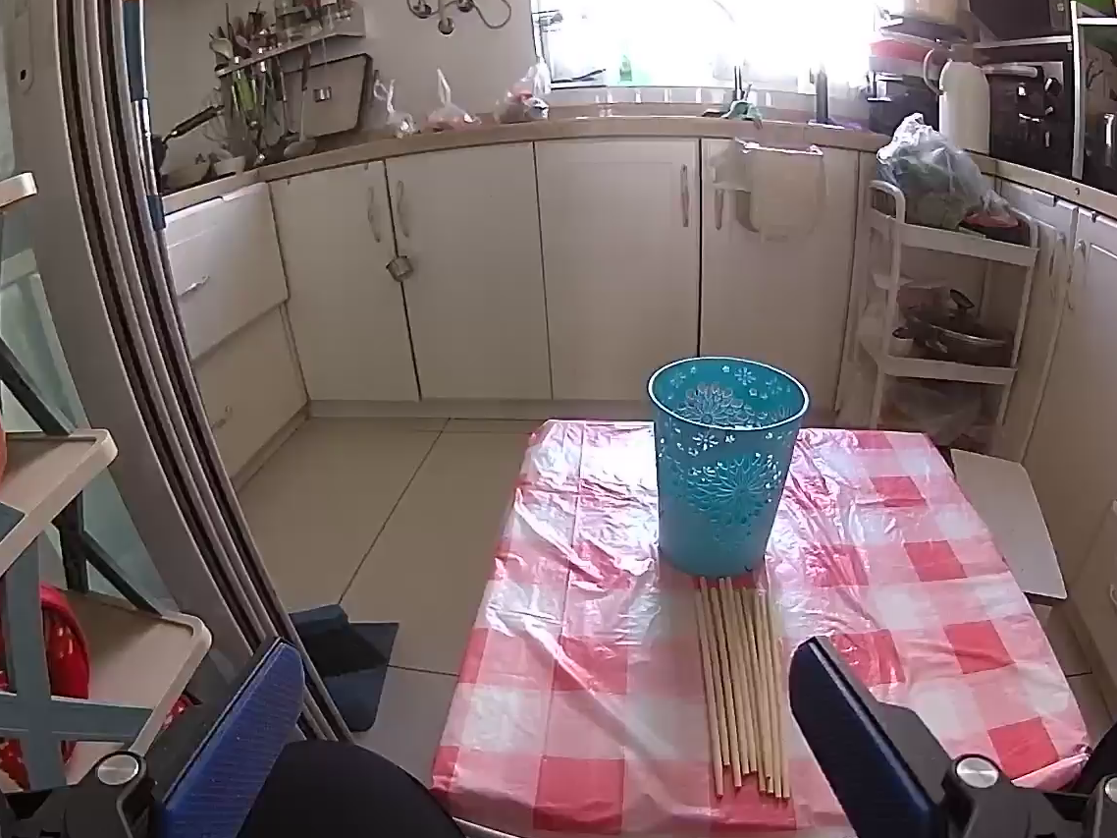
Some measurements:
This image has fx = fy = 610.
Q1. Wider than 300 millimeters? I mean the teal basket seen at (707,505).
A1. no

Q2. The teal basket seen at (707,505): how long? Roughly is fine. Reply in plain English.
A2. 194 millimeters end to end.

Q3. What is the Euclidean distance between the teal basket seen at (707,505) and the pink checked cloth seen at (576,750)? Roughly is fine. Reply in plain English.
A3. Around 215 millimeters, point to point.

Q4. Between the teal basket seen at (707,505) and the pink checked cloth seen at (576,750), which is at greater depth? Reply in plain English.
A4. It would be the teal basket.

